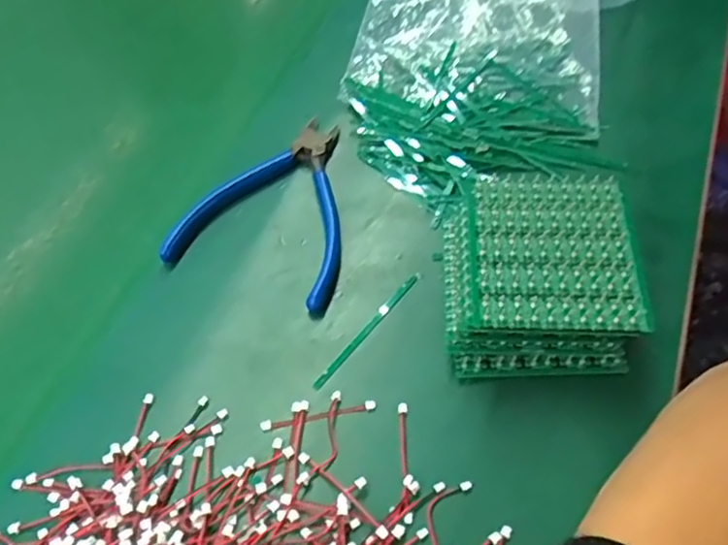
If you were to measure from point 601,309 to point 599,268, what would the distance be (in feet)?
0.080

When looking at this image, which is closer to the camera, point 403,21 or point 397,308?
point 397,308

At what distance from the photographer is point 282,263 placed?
383mm

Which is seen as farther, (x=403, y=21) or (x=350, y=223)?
(x=403, y=21)

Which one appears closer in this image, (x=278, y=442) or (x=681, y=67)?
(x=278, y=442)

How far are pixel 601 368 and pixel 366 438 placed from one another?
5.04 inches

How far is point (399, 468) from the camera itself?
0.314 meters

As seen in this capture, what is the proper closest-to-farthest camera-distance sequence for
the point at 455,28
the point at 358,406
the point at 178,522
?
the point at 178,522
the point at 358,406
the point at 455,28

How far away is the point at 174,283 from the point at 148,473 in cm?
11.0

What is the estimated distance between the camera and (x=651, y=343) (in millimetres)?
353

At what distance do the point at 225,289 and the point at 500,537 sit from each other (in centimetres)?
19.4

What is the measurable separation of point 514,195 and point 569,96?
0.496ft

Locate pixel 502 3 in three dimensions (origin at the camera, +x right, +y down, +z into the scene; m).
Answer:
(0.106, -0.206, 0.497)

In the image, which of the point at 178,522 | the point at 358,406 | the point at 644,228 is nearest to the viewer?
the point at 178,522

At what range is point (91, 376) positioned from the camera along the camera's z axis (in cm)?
34.9

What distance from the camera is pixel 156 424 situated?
33.1cm

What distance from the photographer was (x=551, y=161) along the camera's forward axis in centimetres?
43.0

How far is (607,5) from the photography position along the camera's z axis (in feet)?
1.659

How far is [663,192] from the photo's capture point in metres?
0.415

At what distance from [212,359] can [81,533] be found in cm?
10.1

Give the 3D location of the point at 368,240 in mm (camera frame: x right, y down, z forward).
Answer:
(3, -20, 396)

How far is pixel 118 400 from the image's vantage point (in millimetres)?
339

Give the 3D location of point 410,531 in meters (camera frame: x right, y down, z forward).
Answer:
(0.021, 0.119, 0.299)
